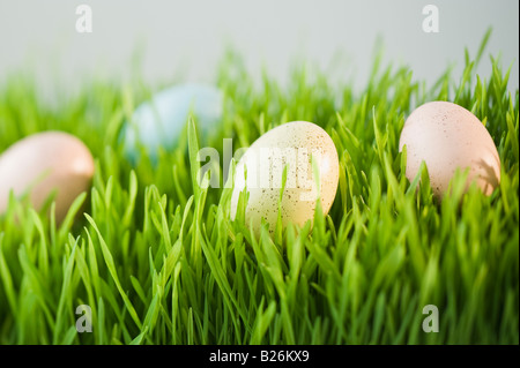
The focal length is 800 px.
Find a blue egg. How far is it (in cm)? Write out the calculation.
Location: (171, 118)
Edge pixels: (124, 143), (221, 91)
Size in the image = √((221 − 124)² + (143 − 91)²) = 110 px
Physical size ≈ 5.7 cm
Depth = focal length × physical size / size in the image = 800 × 5.7 / 110 = 41.5 cm
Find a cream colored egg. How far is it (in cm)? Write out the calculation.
Location: (298, 175)
Edge pixels: (234, 218), (327, 134)
Size in the image = √((327 − 234)² + (218 − 134)²) = 125 px
Physical size ≈ 5.1 cm
Depth = focal length × physical size / size in the image = 800 × 5.1 / 125 = 32.6 cm
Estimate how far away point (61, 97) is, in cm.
52.9
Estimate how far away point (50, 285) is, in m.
0.316
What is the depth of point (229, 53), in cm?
51.9
